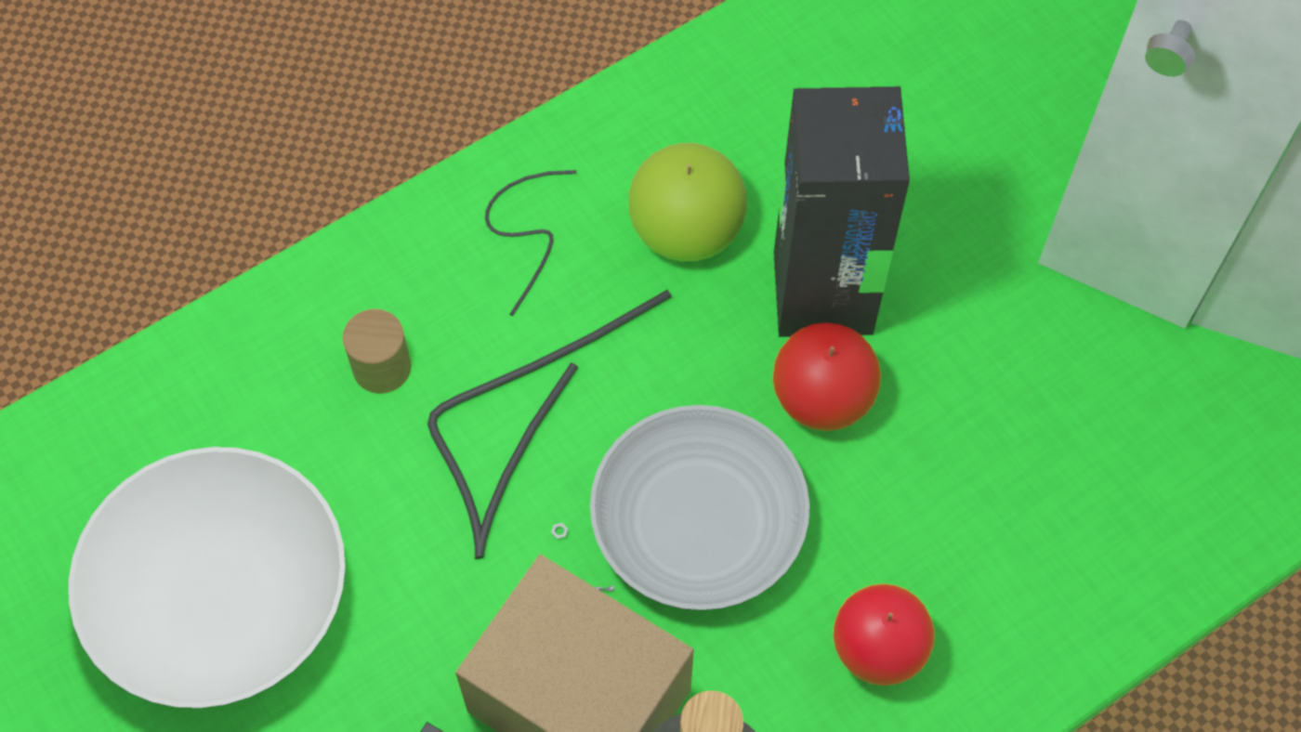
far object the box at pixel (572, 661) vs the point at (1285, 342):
The point at (1285, 342)
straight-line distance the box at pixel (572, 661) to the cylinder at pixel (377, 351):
0.3 m
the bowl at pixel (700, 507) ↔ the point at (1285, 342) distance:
0.4 m
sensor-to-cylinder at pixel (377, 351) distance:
1.3 m
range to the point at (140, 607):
1.3 m
